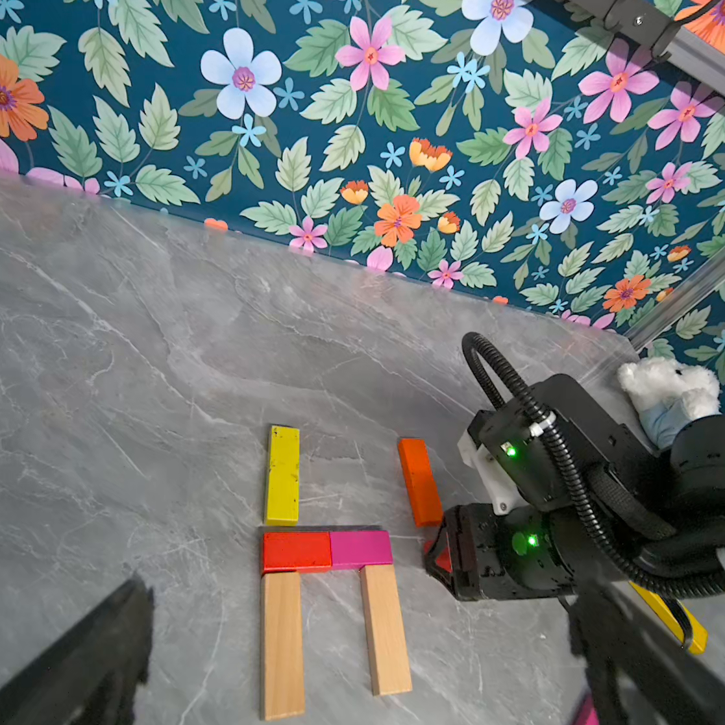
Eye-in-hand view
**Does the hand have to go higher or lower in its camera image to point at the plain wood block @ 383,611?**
down

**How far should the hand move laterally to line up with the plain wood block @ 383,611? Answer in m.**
right: 0.009 m

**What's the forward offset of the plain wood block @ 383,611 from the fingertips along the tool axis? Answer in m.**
approx. 0.178 m

